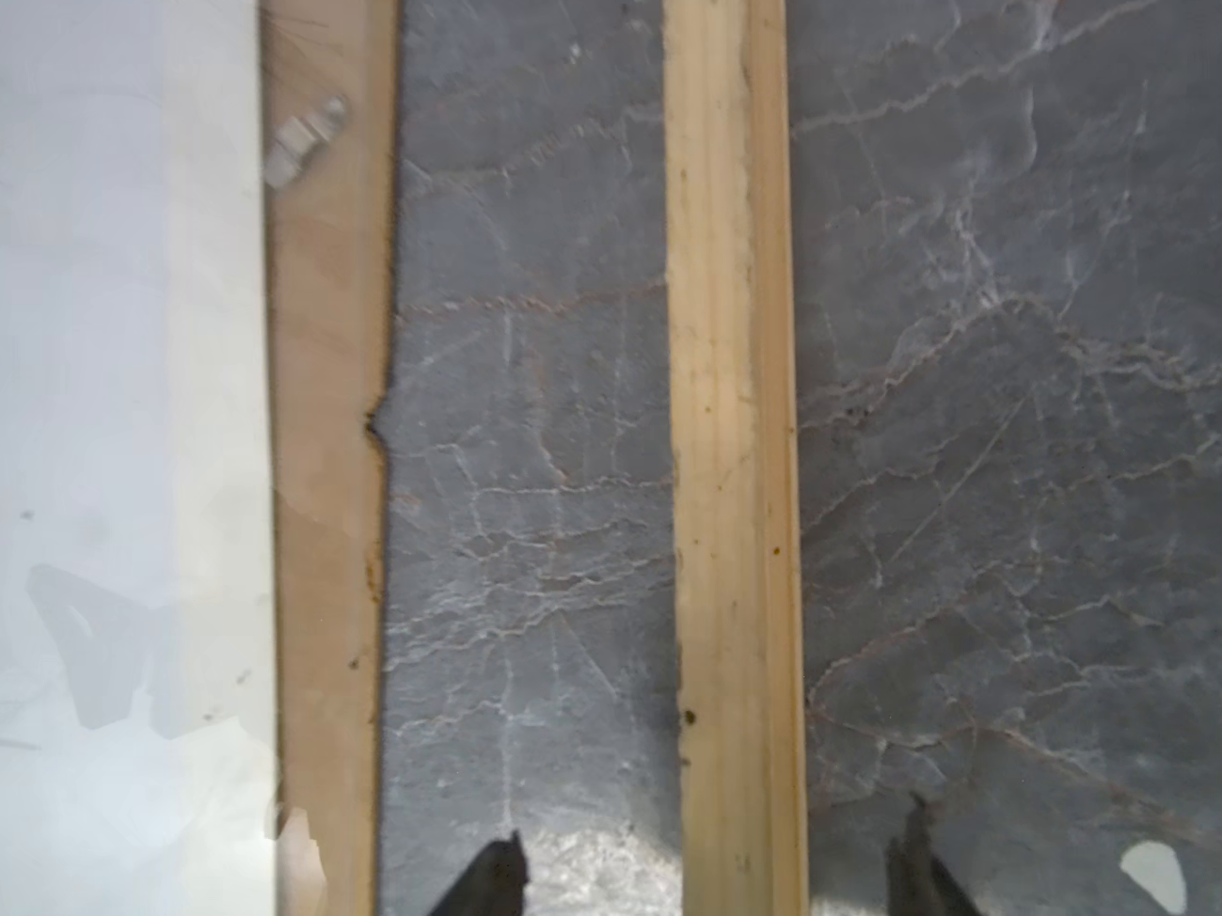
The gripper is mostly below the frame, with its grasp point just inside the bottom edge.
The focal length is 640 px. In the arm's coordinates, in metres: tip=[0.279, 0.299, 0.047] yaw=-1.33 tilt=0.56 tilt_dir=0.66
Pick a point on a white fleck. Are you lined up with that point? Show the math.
White fleck: at (1148, 860)
Where the gripper would land: (705, 848)
Offset right in the image ~ 0.073 m
Offset up in the image ~ -0.005 m
Image right, in the arm's axes = (cos(yaw), sin(yaw)) = (cos(-1.33), sin(-1.33)) = (0.238, -0.971)
Image up, in the arm's axes = (-sin(yaw), cos(yaw)) = (0.971, 0.238)
Move = offset right * image right + offset up * image up = 0.073 * (0.238, -0.971) + (-0.005) * (0.971, 0.238) = (0.013, -0.072) m
New position = tip + move = (0.279, 0.299) + (0.013, -0.072) = (0.292, 0.227) m
Distance to move = sqrt(0.013**2 + (-0.072)**2) = 0.073 m
Lined up (within 0.02 m)? 0.073 >= 0.02, so no
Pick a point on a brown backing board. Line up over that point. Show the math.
Brown backing board: at (326, 14)
Where the gripper would land: (705, 848)
Offset right in the image ~ -0.086 m
Offset up in the image ~ 0.154 m
Image right, in the arm's axes = (cos(yaw), sin(yaw)) = (cos(-1.33), sin(-1.33)) = (0.238, -0.971)
Image up, in the arm's axes = (-sin(yaw), cos(yaw)) = (0.971, 0.238)
Move = offset right * image right + offset up * image up = -0.086 * (0.238, -0.971) + 0.154 * (0.971, 0.238) = (0.129, 0.120) m
New position = tip + move = (0.279, 0.299) + (0.129, 0.120) = (0.408, 0.419) m
Distance to move = sqrt(0.129**2 + 0.120**2) = 0.176 m
Lined up before the move (within 0.02 m)? 0.176 >= 0.02, so no
